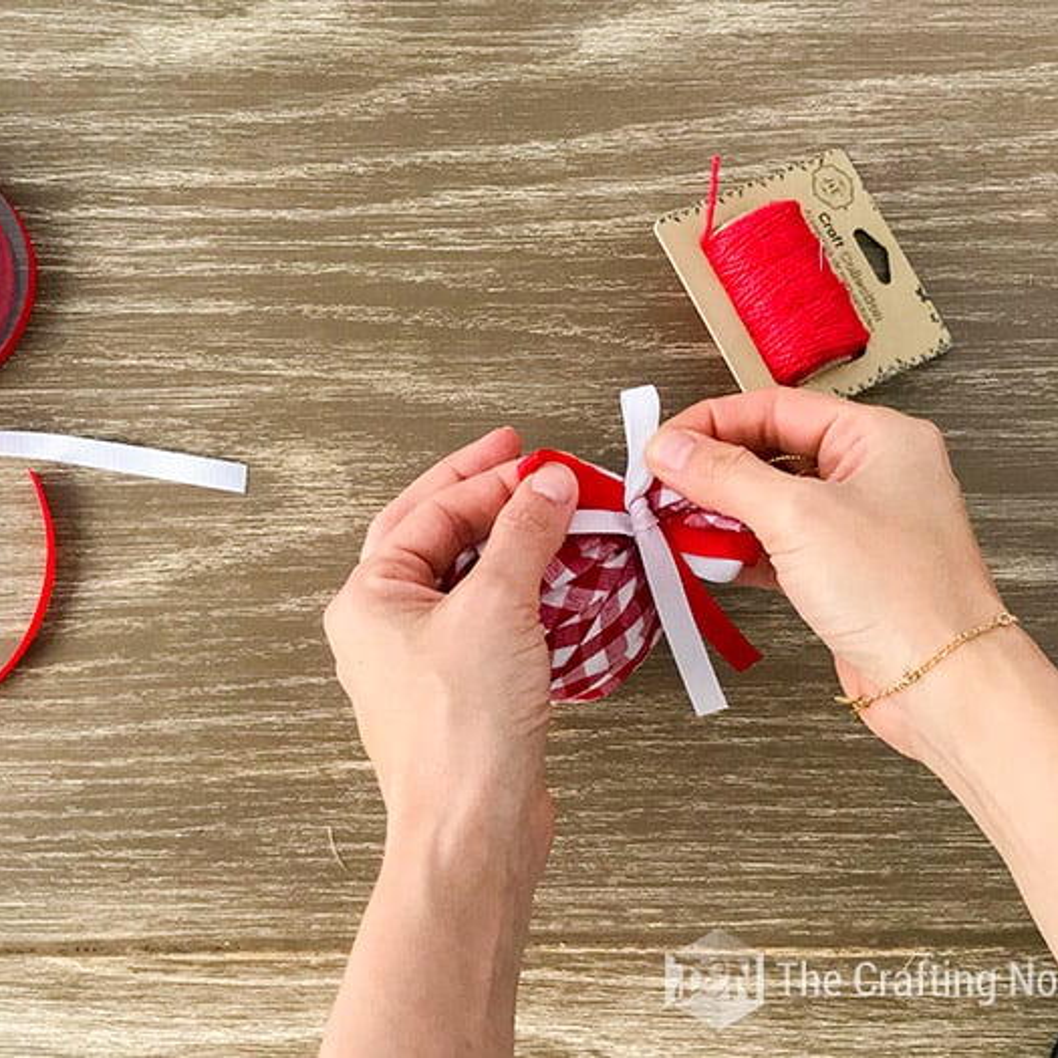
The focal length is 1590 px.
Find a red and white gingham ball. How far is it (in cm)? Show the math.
Pixel: (599, 603)
Edge pixels: (551, 700), (684, 502)
Size in pixels = √((684 − 551)² + (700 − 502)²) = 239 px
Actual size ≈ 6.9 cm
Distance from the camera = focal length × actual size ÷ size in pixels = 1590 × 6.9 ÷ 239 = 45.9 cm
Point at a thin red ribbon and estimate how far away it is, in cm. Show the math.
Pixel: (678, 543)
Edge pixels: (543, 448), (760, 655)
Size in pixels = √((760 − 543)² + (655 − 448)²) = 300 px
Actual size ≈ 8.8 cm
Distance from the camera = focal length × actual size ÷ size in pixels = 1590 × 8.8 ÷ 300 = 46.6 cm
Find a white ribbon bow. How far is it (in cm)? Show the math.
Pixel: (657, 551)
Edge pixels: (621, 393), (702, 712)
Size in pixels = √((702 − 621)² + (712 − 393)²) = 329 px
Actual size ≈ 9.6 cm
Distance from the camera = focal length × actual size ÷ size in pixels = 1590 × 9.6 ÷ 329 = 46.4 cm
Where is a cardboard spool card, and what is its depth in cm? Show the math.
Pixel: (845, 256)
Edge pixels: (672, 212), (950, 341)
Size in pixels = √((950 − 672)² + (341 − 212)²) = 306 px
Actual size ≈ 10.0 cm
Distance from the camera = focal length × actual size ÷ size in pixels = 1590 × 10.0 ÷ 306 = 52.0 cm
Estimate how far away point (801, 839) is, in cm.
49.9
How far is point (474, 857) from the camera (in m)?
0.421
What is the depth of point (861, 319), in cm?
51.0
